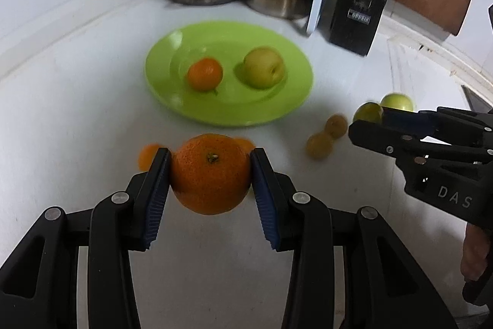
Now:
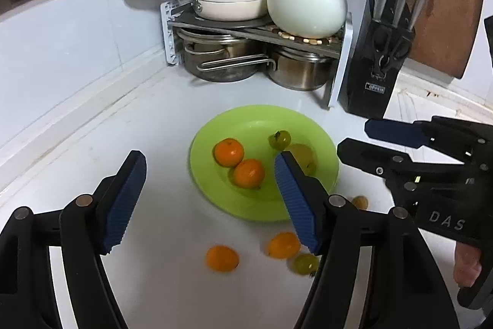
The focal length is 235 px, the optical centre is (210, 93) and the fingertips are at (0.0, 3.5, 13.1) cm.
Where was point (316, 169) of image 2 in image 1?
[285, 84]
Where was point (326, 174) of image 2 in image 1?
[296, 89]
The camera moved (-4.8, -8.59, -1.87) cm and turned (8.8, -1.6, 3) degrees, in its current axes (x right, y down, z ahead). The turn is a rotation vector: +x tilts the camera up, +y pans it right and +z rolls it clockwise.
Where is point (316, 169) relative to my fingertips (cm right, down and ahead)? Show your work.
Same point in image 1: (285, 84)
Lens distortion: too large to triangulate
Depth by eye: about 30.5 cm
Right of the camera: about 15.5 cm
Down from the camera: about 11.0 cm
Offset = (right, down, depth) - fingertips = (15.5, 11.0, 30.5) - (0.0, 3.5, 13.1) = (15.5, 7.5, 17.4) cm
If I closed now, would that point be between the fingertips? no
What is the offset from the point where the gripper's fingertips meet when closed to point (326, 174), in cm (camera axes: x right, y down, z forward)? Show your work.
Same point in image 1: (296, 89)
Lens distortion: too large to triangulate
Depth by eye: about 29.1 cm
Right of the camera: about 16.4 cm
Down from the camera: about 11.5 cm
Offset = (right, down, depth) - fingertips = (16.4, 11.5, 29.1) - (0.0, 3.5, 13.1) = (16.4, 8.0, 16.0) cm
If I closed now, would that point be between the fingertips? no
